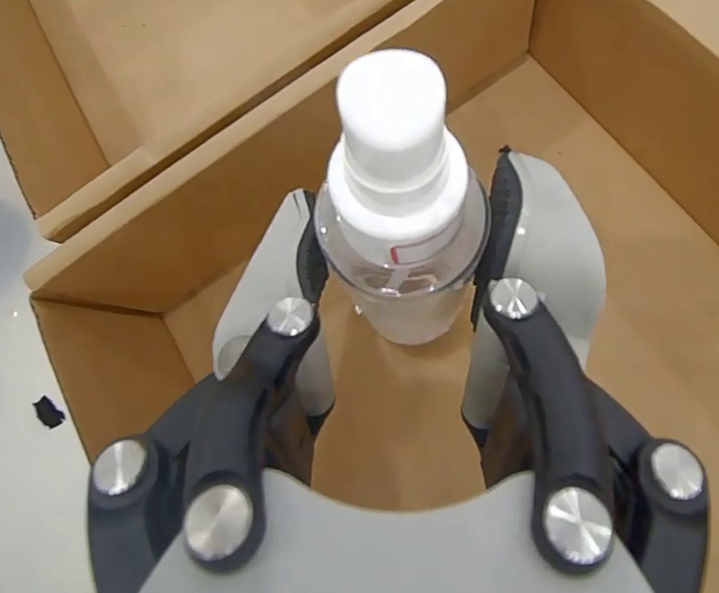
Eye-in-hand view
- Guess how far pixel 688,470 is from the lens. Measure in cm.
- Its depth is about 6.9 centimetres.
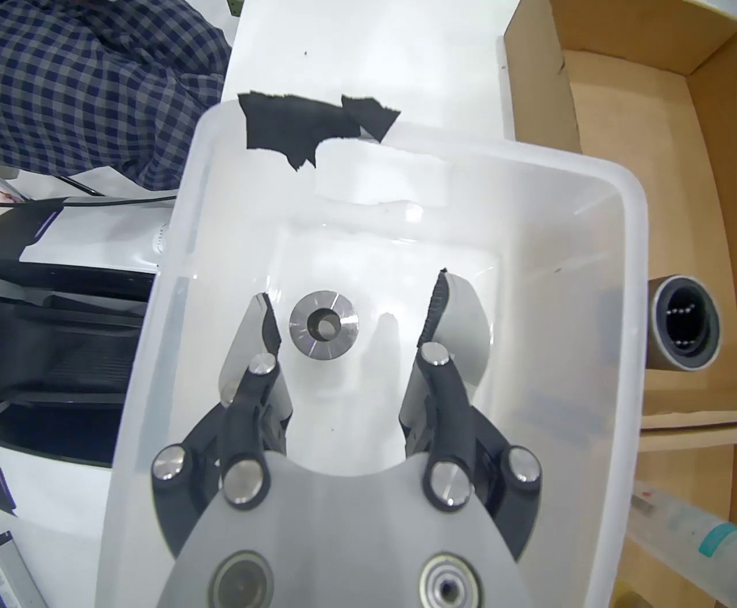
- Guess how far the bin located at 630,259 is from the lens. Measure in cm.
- Its depth is about 10.9 centimetres.
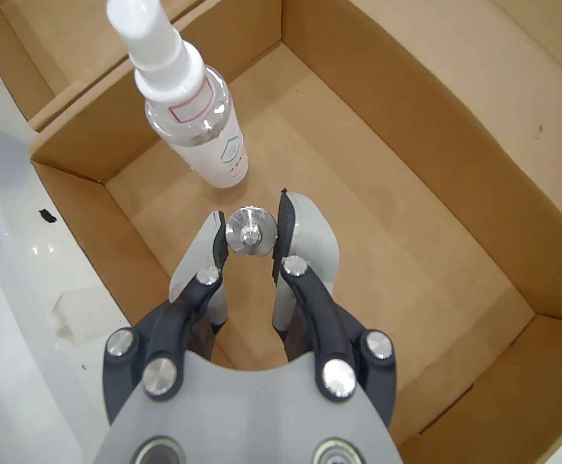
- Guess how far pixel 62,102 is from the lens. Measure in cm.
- Its depth is about 12.7 centimetres.
